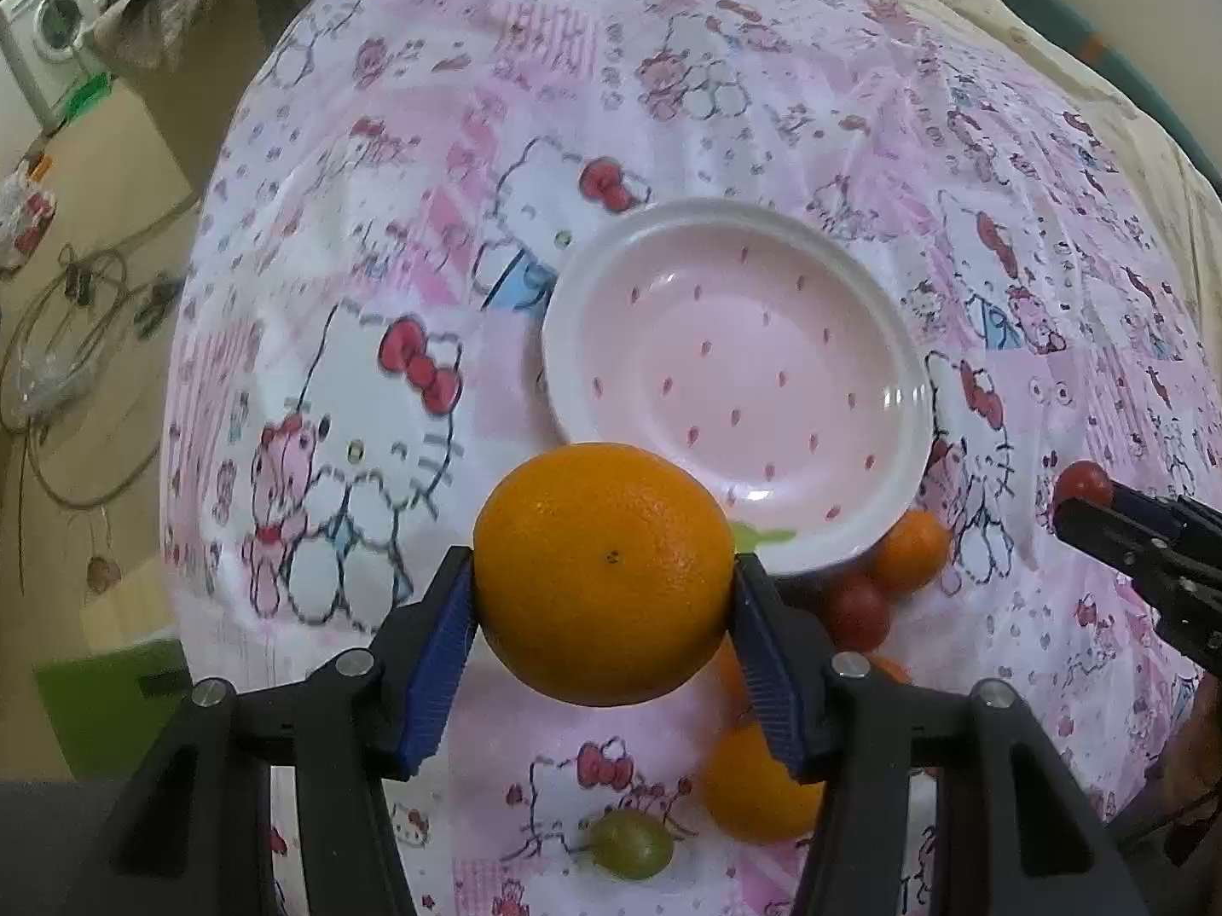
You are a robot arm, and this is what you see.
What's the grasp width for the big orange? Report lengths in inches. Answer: About 2.2 inches across.
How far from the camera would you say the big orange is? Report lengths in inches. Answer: It's roughly 3.8 inches from the lens.
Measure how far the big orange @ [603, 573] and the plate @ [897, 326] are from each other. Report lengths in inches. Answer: About 9.5 inches apart.
